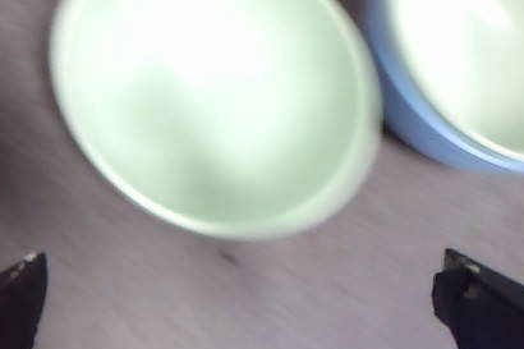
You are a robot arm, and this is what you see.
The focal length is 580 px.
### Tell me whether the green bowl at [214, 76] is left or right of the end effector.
left

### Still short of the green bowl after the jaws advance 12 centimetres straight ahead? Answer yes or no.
yes

